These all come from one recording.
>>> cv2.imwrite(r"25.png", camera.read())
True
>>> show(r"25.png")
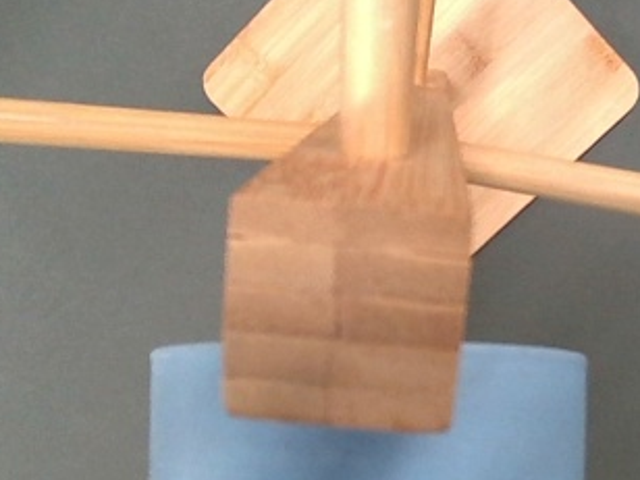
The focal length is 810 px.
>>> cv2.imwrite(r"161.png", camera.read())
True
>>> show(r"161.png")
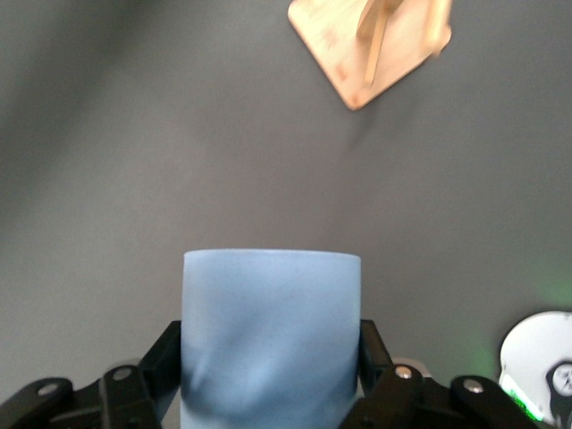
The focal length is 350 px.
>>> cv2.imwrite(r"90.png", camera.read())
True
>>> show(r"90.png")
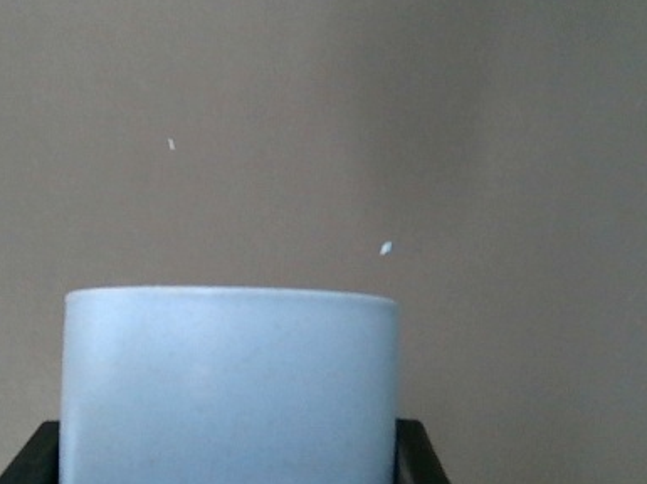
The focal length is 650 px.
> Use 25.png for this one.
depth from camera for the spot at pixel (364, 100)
0.101 metres
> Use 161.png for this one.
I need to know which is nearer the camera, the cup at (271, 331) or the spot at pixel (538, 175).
The cup at (271, 331)
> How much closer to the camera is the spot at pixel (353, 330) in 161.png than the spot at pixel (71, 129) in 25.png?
0.044 metres
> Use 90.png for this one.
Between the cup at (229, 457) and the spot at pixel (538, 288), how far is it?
0.360 metres
